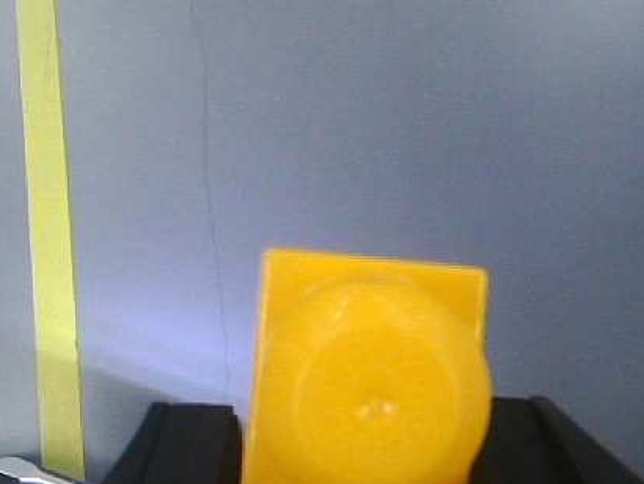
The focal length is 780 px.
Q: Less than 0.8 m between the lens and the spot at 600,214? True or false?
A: false
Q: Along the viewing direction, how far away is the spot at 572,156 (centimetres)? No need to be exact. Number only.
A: 109
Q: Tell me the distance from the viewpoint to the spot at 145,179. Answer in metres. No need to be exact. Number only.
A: 1.11
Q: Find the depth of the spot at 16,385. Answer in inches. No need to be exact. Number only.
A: 43
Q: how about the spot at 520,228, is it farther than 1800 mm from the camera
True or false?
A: false
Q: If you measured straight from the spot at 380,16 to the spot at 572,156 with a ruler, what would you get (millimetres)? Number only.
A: 341
